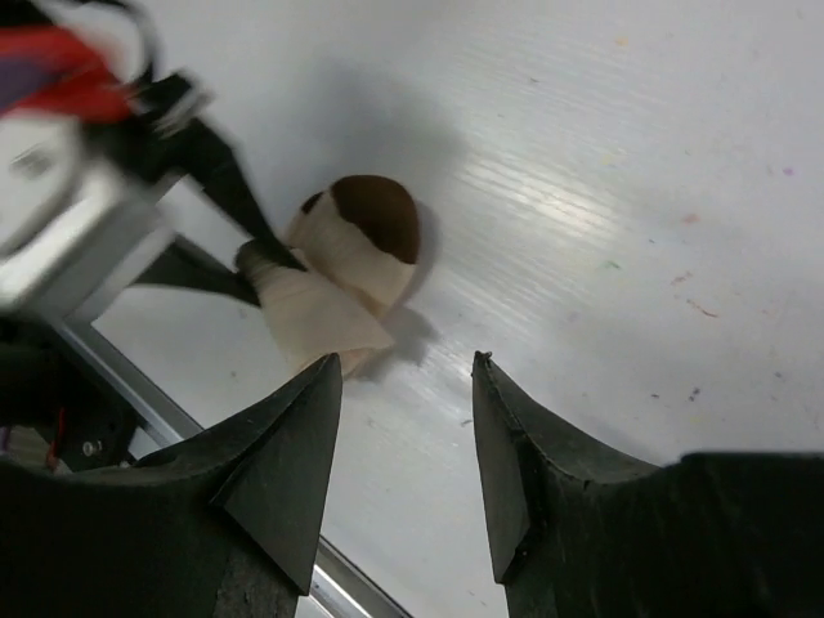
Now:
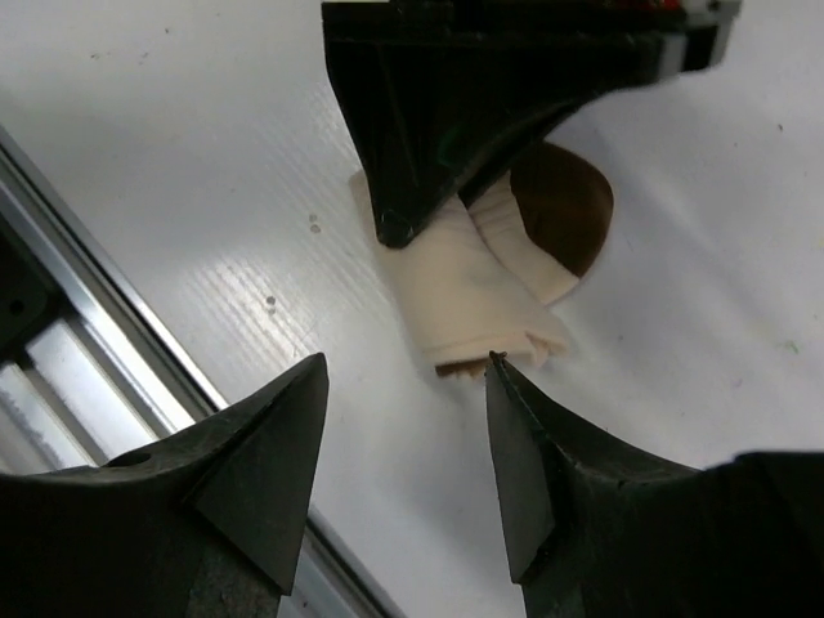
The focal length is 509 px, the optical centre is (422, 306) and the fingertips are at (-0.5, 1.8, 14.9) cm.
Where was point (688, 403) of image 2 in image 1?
[532, 350]
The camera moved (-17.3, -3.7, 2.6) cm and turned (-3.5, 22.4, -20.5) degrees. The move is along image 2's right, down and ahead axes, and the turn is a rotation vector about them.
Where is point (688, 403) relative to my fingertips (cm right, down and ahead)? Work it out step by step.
Match in image 1: (532, 350)
Lens distortion: small
Corrected for the turn = (532, 350) rotated by (3.5, -22.4, 20.5) degrees = (318, 319)
Shift in x = 318 - 688 = -370 px
Pixels from centre = 318 - 422 = -104 px
Depth = (focal length · move right - pixels from centre · move ahead) / shift = (509 · (-17.3) - (-104) · 2.6) / (-370) = (-8805.7 - (-270.4)) / (-370) = -8535.3 / (-370) = 23.1 cm
Right of the camera ≈ 12.2 cm
Down from the camera ≈ 4.5 cm
Offset = (right, down, depth) - fingertips = (12.2, 4.5, 23.1) - (-0.5, 1.8, 14.9) = (12.7, 2.7, 8.2) cm
Would closing now pinch that exact spot? no
